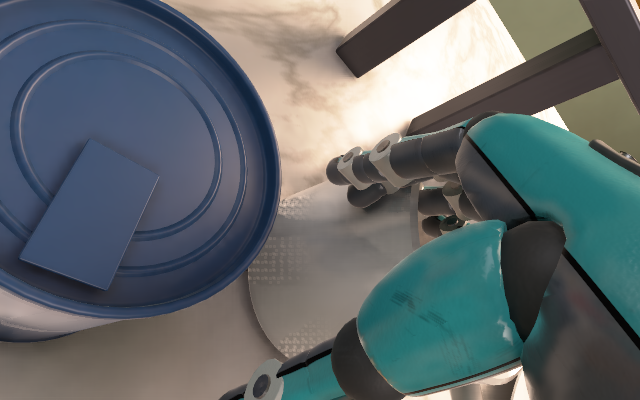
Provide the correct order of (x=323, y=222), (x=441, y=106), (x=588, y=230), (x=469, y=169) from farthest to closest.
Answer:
(x=441, y=106) → (x=323, y=222) → (x=469, y=169) → (x=588, y=230)

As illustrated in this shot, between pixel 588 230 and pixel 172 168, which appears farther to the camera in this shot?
pixel 172 168

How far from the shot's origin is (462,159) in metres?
0.077

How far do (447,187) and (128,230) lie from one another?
87 mm

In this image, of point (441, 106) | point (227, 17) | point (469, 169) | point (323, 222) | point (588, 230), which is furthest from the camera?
point (441, 106)

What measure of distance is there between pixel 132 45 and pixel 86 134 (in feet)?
0.078

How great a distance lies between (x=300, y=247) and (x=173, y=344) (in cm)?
6.1

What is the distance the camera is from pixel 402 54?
0.350m

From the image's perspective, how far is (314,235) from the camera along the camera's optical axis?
15.8 cm

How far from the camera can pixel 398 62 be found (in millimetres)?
342

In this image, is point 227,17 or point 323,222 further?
point 227,17

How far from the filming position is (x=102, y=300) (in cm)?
7.3

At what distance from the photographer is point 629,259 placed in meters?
0.045

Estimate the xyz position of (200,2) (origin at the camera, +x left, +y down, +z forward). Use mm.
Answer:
(62, -102, 220)

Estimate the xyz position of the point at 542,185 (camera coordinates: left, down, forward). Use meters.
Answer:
(-0.031, -0.002, 0.060)

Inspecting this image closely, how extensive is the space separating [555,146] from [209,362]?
151 millimetres

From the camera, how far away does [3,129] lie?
0.070 m

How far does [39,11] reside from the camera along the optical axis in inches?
3.12

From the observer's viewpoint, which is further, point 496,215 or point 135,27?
point 135,27

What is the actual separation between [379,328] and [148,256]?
0.045 meters

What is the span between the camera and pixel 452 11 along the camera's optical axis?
241 millimetres

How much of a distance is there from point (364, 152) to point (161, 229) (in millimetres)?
63

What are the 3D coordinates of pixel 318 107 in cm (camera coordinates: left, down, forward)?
(0.1, -5.6, 26.0)
